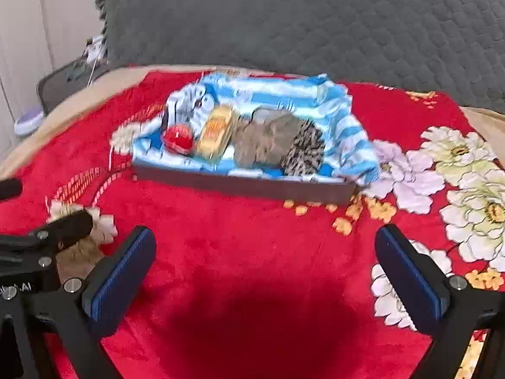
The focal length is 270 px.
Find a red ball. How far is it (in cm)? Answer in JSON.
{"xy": [178, 137], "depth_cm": 37.8}
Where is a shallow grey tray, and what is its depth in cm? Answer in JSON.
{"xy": [243, 183], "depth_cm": 32.3}
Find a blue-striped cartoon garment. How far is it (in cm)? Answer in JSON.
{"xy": [269, 90], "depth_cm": 49.2}
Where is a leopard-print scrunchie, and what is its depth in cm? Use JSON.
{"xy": [306, 151], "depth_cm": 34.6}
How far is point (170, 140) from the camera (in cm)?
37.2
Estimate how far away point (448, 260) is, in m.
0.23
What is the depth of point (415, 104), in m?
0.50
